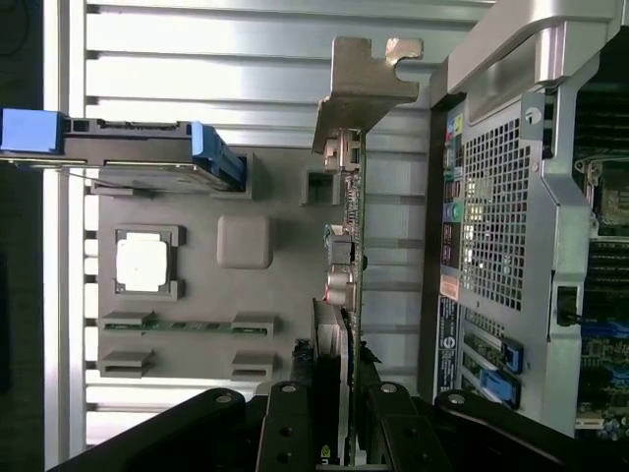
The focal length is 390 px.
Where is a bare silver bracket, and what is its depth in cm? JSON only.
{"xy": [368, 88], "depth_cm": 10.7}
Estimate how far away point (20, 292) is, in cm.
120.1
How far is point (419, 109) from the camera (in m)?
0.35
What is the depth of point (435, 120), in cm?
33.2
